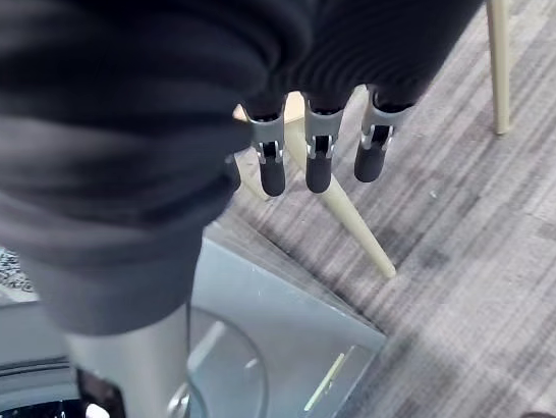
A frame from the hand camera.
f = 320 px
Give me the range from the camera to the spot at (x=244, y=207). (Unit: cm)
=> Its depth is about 93.2cm.
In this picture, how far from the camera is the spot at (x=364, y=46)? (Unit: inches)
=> It's 3.1in away.
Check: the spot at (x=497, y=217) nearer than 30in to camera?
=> yes
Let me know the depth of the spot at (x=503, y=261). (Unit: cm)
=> Somewhere near 53.9cm.
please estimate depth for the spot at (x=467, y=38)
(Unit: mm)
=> I'd estimate 799mm.
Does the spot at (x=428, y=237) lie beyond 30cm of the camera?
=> yes
